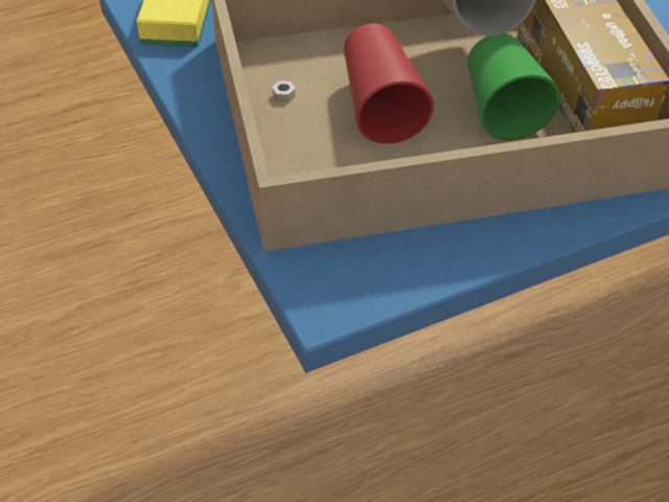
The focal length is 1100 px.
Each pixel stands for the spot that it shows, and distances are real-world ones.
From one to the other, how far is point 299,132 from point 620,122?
292mm

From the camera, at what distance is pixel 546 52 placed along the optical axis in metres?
1.06

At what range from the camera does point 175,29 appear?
1107 mm

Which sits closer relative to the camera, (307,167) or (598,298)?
(307,167)

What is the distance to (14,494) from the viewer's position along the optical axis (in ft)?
5.01

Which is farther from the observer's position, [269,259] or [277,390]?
[277,390]

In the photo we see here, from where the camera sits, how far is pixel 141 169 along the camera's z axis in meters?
1.97

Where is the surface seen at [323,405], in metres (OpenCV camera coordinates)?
(-0.016, 0.228, 1.628)

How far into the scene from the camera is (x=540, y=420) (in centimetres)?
160.9

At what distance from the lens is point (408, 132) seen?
40.09 inches

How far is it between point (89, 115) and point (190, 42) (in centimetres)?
100.6

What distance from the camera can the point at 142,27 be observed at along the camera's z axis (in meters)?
1.11

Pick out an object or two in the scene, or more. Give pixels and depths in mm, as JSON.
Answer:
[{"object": "cup", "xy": [381, 70], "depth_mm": 981}, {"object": "nut", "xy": [283, 91], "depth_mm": 1069}]

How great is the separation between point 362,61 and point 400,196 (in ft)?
0.52

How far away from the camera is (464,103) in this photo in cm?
105.8

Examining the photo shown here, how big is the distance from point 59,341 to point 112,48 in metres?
0.74

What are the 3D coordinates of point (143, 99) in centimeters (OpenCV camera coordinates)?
(-36.4, -28.9, 210.4)

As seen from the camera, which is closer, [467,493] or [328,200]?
[328,200]
